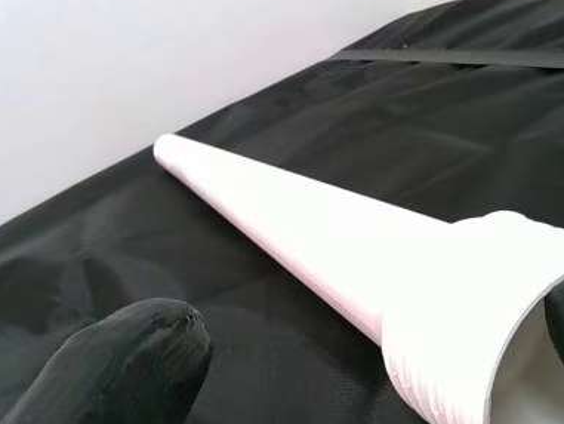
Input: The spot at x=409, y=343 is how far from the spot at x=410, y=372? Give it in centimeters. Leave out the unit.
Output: 0.6
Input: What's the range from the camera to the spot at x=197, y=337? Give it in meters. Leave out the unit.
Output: 0.095
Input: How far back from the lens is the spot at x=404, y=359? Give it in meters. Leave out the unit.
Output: 0.117
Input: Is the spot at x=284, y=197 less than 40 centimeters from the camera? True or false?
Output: true
